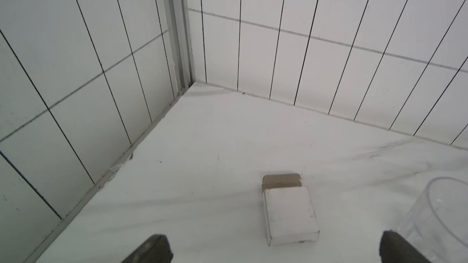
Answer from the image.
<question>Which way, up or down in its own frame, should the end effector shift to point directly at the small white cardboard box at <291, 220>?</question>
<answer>Down.</answer>
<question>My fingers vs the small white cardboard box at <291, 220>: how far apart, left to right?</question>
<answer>Right: 3 centimetres.</answer>
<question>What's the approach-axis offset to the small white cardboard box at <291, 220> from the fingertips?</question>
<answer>13 centimetres.</answer>
